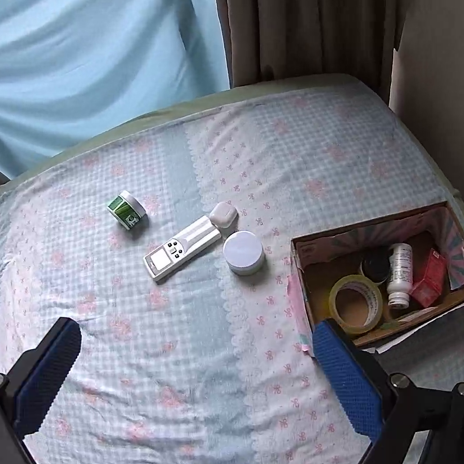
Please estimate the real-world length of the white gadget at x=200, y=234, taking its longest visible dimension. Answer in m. approximately 0.154 metres
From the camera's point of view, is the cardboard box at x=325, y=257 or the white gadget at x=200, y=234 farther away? the white gadget
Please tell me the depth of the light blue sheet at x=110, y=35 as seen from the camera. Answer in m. approximately 0.700 metres
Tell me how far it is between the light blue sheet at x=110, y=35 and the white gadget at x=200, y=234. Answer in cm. approximately 75.7 centimetres
